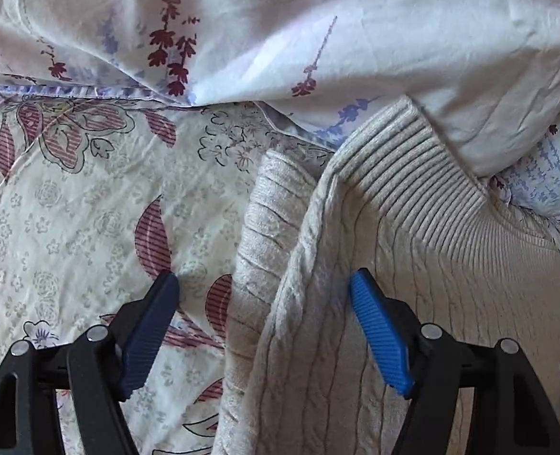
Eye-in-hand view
In the real scene, the flowered sheet located at 29,224 and the point at 182,400 are separated by 10.1 centimeters, point to point.
Judging by eye, the flowered sheet located at 29,224 is 9.7 centimeters from the camera.
Of the point at 197,341 and the point at 404,345, the one sitting further away is the point at 197,341.
